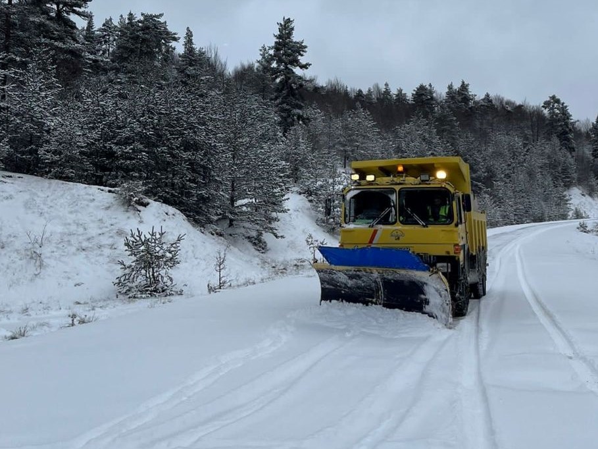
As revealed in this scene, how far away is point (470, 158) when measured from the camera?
5944 cm

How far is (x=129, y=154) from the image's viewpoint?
18.3m

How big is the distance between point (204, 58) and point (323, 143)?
52.9 ft

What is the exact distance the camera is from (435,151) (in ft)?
173

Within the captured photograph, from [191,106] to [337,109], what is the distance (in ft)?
183

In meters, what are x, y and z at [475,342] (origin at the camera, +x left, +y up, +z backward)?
(-2.64, -1.75, -5.96)

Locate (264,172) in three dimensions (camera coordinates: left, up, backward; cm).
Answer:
(188, 283, -2266)

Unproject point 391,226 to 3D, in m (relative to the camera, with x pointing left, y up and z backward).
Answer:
(-1.76, -0.03, -7.65)

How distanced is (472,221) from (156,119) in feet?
47.7

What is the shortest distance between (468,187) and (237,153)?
15738 millimetres

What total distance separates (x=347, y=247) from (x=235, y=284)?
27.4 feet

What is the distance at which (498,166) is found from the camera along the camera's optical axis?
215 feet

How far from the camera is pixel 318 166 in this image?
3300 centimetres

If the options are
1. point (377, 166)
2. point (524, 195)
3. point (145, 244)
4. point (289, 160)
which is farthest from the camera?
point (524, 195)

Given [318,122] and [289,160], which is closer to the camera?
[289,160]

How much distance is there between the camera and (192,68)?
1543 inches

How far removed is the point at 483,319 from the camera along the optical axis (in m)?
7.55

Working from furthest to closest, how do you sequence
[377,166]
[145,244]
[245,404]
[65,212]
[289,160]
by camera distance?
1. [289,160]
2. [65,212]
3. [145,244]
4. [377,166]
5. [245,404]

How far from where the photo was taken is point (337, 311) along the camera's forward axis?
7252mm

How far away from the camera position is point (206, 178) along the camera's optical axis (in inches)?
811

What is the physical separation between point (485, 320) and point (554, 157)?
265ft

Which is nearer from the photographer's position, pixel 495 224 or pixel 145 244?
pixel 145 244

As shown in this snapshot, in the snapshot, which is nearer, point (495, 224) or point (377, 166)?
point (377, 166)
